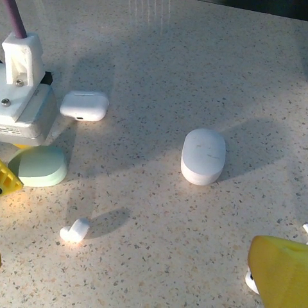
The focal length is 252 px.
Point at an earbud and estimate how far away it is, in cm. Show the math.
Location: (75, 230)
Endpoints: (63, 239), (89, 224)
Apparent size = sqrt((89 - 63)**2 + (239 - 224)**2) = 30 px
True size ~ 2.7 cm
Depth = focal length * true size / apparent size = 252 * 2.7 / 30 = 22.7 cm
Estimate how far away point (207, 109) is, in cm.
31.3
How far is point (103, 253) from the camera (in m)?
0.218
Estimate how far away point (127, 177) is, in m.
0.263
